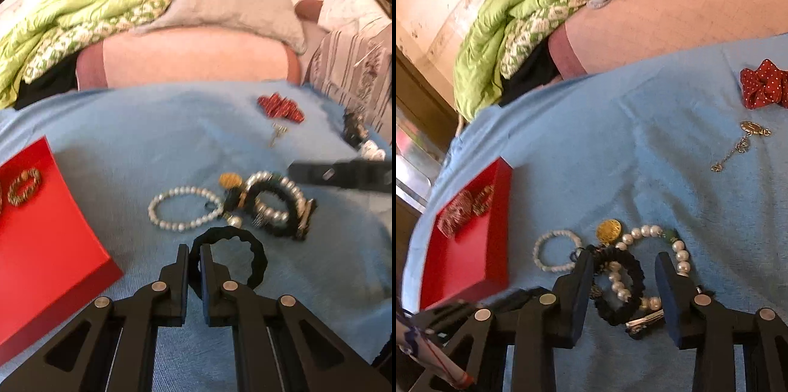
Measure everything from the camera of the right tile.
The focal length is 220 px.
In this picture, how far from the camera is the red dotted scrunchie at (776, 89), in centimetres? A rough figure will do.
It's about 15 cm away.

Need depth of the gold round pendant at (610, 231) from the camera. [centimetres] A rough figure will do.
Depth: 20 cm.

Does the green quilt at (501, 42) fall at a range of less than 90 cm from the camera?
yes

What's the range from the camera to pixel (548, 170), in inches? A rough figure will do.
I'd say 13 in.

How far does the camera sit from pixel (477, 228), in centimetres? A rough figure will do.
34 cm, roughly.

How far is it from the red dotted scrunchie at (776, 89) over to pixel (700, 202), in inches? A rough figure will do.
Roughly 6 in.

